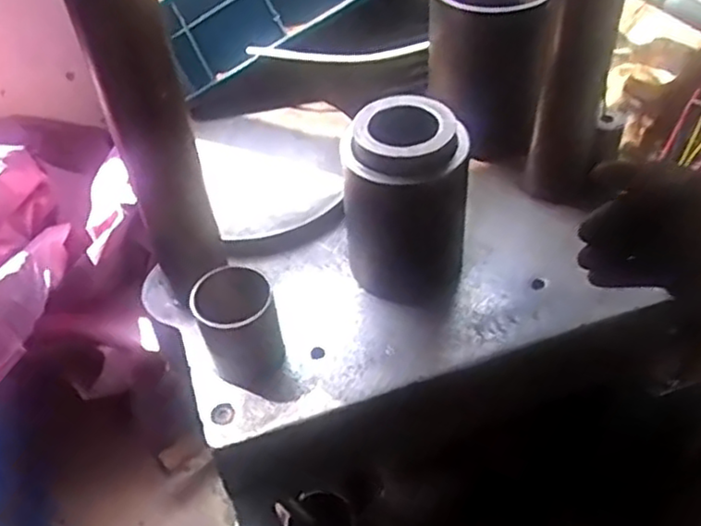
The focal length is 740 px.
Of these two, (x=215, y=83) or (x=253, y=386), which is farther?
(x=215, y=83)

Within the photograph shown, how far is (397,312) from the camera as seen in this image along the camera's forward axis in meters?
0.706

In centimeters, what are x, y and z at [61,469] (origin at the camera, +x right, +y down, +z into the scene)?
(-45.0, 32.1, 113.3)

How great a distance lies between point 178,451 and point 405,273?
516mm

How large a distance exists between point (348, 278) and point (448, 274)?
11.1 centimetres

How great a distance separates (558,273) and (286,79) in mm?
423

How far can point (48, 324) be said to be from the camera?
0.995 meters

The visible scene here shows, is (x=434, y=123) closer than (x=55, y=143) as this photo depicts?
Yes

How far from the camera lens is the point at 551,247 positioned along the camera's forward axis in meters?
0.741

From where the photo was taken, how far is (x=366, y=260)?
2.291ft

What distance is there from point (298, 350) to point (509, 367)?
206 mm

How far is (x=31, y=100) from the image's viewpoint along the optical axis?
118.9 cm

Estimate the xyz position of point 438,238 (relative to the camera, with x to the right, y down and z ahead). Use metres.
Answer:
(0.079, -0.022, 0.657)

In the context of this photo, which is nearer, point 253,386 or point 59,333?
point 253,386

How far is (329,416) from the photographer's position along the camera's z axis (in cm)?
64.2

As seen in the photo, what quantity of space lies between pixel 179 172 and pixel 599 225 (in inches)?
13.99

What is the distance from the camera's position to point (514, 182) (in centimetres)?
82.8

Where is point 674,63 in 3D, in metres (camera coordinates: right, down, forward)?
(0.384, -0.237, 0.883)

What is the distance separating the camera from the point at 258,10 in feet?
2.901

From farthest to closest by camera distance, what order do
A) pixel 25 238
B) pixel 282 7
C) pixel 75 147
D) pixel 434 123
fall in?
pixel 75 147 > pixel 25 238 > pixel 282 7 > pixel 434 123

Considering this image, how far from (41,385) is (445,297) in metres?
0.655

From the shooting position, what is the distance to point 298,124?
874 mm

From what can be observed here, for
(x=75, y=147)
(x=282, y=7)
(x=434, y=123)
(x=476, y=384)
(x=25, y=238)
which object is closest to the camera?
(x=434, y=123)
